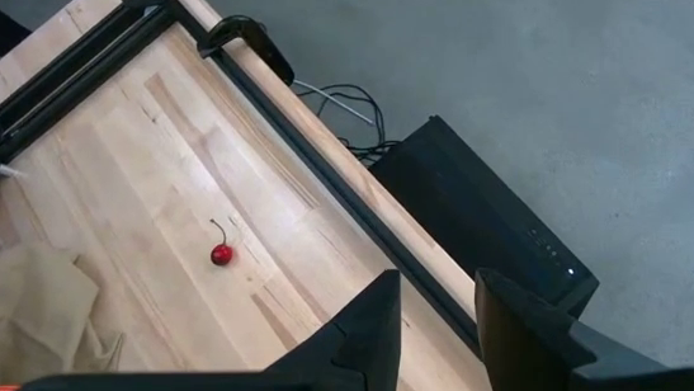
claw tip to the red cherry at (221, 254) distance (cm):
40.7
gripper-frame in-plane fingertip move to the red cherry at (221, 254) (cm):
left: 21.3 / down: 14.5
